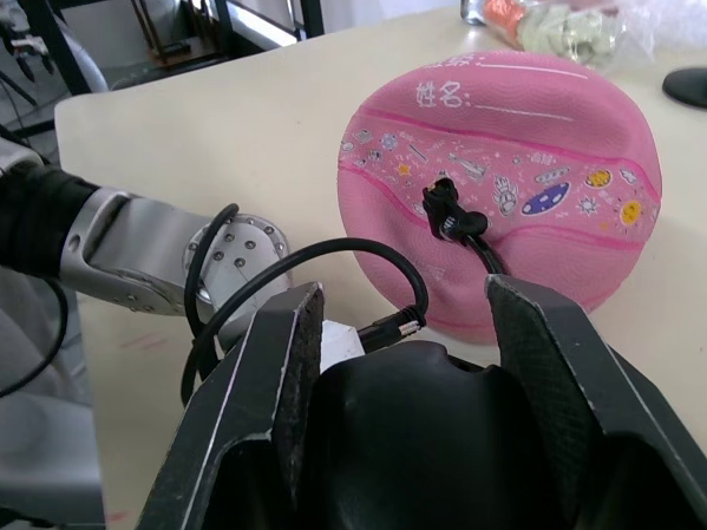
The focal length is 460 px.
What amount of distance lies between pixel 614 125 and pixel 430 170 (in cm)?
9.5

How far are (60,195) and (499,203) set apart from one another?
0.230m

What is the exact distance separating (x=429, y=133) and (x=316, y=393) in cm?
21.5

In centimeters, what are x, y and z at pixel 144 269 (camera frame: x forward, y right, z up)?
(24.1, -10.9, -0.3)

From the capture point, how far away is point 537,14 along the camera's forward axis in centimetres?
60.2

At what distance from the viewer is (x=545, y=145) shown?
0.775ft

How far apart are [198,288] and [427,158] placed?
0.480 feet

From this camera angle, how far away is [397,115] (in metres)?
0.274

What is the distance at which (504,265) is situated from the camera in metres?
0.238

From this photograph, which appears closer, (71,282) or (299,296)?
(299,296)

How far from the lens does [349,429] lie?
2.77 inches

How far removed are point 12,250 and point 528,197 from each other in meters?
0.264

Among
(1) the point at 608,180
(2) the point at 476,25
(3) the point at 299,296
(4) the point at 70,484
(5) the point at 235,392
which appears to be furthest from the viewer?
(2) the point at 476,25

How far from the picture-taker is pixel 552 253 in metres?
0.231

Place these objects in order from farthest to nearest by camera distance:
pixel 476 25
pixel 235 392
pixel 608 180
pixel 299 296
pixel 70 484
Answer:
pixel 476 25 → pixel 70 484 → pixel 608 180 → pixel 299 296 → pixel 235 392

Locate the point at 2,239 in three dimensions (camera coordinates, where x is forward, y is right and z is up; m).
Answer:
(0.231, -0.175, 0.013)

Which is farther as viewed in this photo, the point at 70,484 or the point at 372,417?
the point at 70,484

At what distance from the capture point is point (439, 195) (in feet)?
0.798

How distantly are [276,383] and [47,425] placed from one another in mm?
428

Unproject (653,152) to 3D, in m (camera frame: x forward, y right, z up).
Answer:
(0.230, 0.153, 0.057)

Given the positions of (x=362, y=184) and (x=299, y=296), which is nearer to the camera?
(x=299, y=296)

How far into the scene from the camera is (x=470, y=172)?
253mm

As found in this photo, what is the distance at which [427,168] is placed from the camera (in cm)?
26.5
